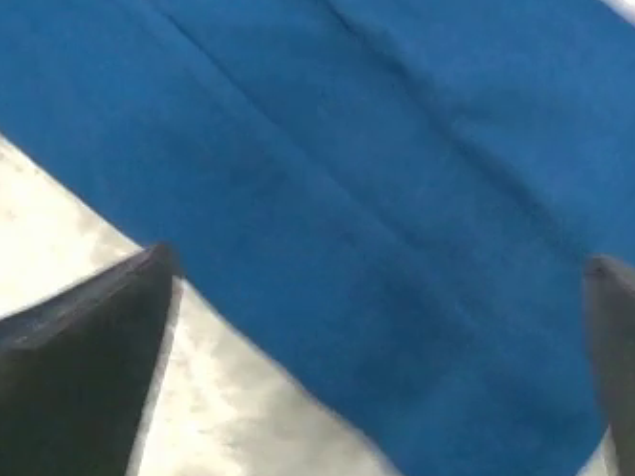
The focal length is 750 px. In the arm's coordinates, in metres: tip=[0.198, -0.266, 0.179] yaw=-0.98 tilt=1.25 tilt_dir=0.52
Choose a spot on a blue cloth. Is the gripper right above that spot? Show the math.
Blue cloth: at (381, 127)
Where the gripper would land: (311, 364)
Offset right in the image ≈ 0.026 m
Offset up in the image ≈ 0.105 m
Image right, in the arm's axes = (cos(yaw), sin(yaw)) = (cos(-0.98), sin(-0.98)) = (0.557, -0.830)
Image up, in the arm's axes = (-sin(yaw), cos(yaw)) = (0.830, 0.557)
Move = offset right × image right + offset up × image up = 0.026 × (0.557, -0.830) + 0.105 × (0.830, 0.557) = (0.102, 0.037) m
New position = tip + move = (0.198, -0.266) + (0.102, 0.037) = (0.300, -0.229) m
Length of the move = √(0.102² + 0.037²) = 0.109 m
Lined up (within 0.02 m)? 0.109 ≥ 0.02, so no
